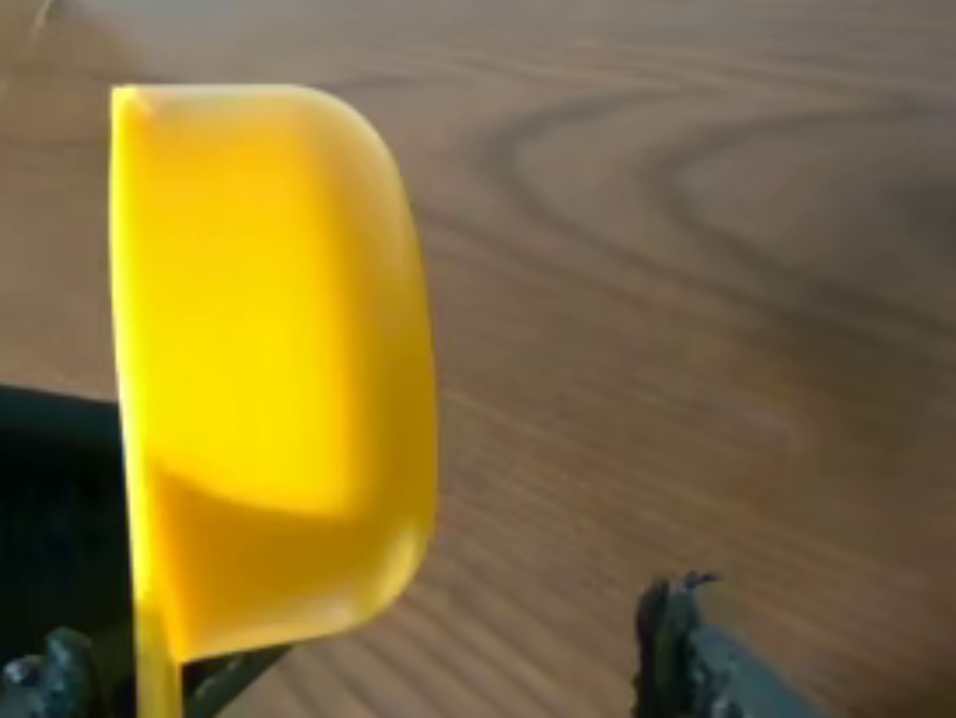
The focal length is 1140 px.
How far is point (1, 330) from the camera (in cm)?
70.4
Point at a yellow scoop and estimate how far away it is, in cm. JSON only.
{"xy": [267, 295], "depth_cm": 10.5}
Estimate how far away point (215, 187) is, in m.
0.109
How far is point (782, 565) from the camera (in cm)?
33.9
